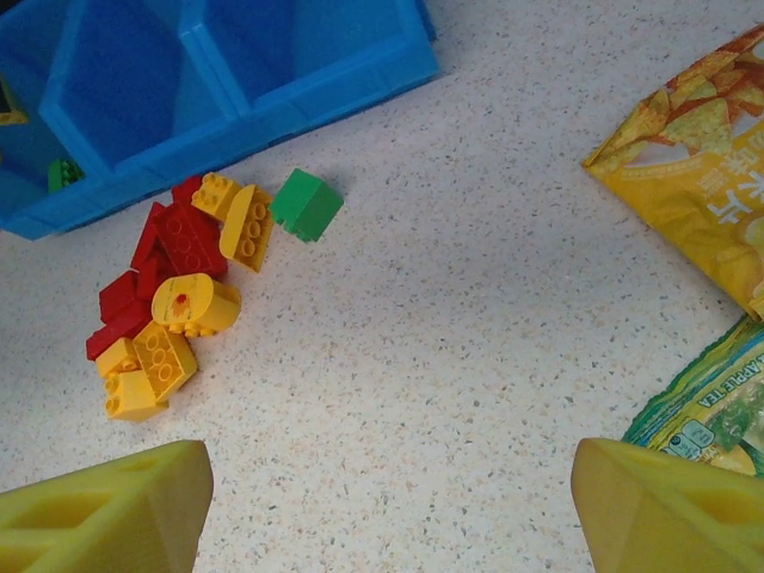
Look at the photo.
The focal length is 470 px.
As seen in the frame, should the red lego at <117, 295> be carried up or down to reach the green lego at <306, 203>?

up

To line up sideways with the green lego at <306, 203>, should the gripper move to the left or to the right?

left

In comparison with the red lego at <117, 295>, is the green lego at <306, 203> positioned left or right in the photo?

right

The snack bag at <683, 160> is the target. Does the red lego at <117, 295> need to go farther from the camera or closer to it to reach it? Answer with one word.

closer

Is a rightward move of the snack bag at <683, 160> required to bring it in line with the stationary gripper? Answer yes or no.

no

